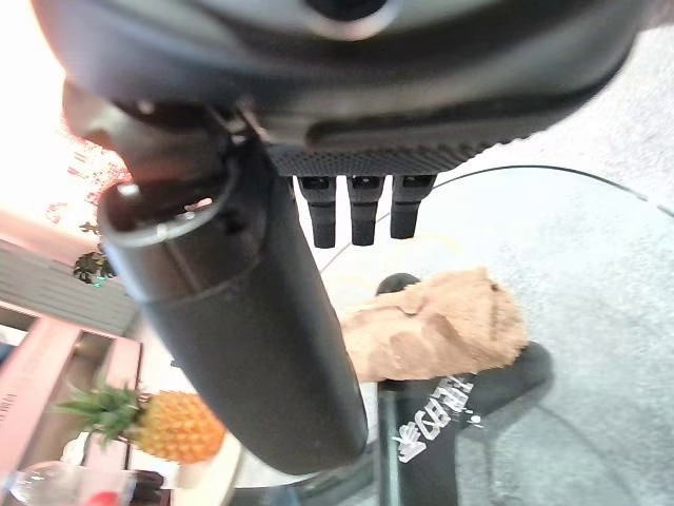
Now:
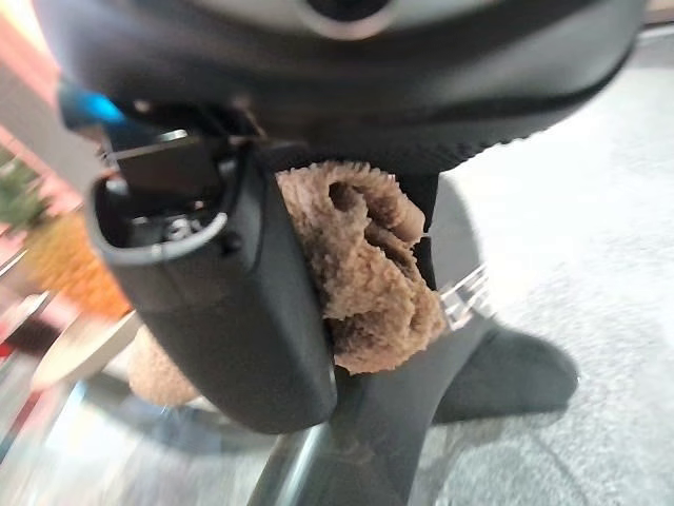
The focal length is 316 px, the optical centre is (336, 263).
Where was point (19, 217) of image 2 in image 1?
[123, 423]
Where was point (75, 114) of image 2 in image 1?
on the gripper
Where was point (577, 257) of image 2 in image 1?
[518, 249]
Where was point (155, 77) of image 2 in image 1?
on the gripper
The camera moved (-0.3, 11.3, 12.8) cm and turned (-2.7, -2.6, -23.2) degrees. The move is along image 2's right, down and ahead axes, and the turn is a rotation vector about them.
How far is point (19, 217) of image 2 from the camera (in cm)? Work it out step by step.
Same point in image 1: (123, 423)
Lens distortion: small
Without the rotation = (123, 423) rotated by (2.7, 2.6, 23.2) degrees = (106, 312)
Parallax in y = 312 − 217 = 95 px
Pixels from centre = 312 − 263 = 49 px
Depth = (focal length × move down − pixels from centre × move ahead) ÷ parallax = (316 × 11.3 − 49 × 12.8) ÷ 95 = (3570.8 − 627.2) ÷ 95 = 2943.6 ÷ 95 = 31.0 cm
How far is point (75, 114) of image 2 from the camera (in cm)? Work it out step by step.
Same point in image 1: it moves with the camera, so can't triangulate
Depth ≈ 4.9 cm
